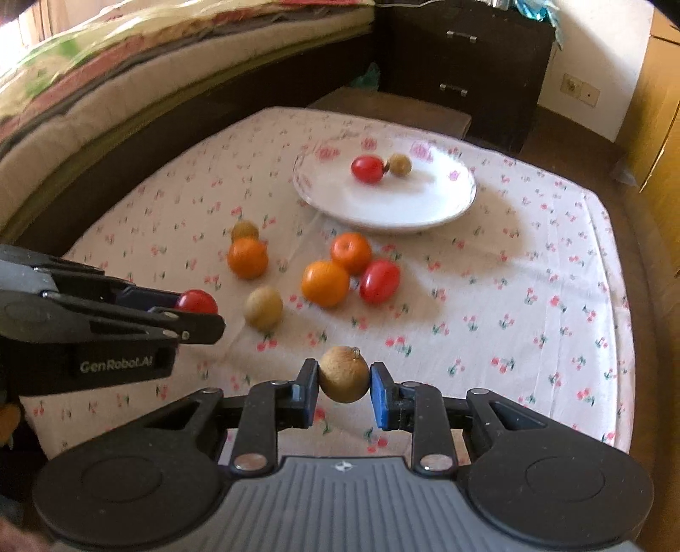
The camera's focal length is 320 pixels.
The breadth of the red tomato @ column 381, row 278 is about 26 millimeters.
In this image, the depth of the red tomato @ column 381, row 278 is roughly 229 millimeters.
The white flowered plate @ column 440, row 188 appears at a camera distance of 319 millimeters.
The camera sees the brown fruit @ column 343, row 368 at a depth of 136 millimeters.
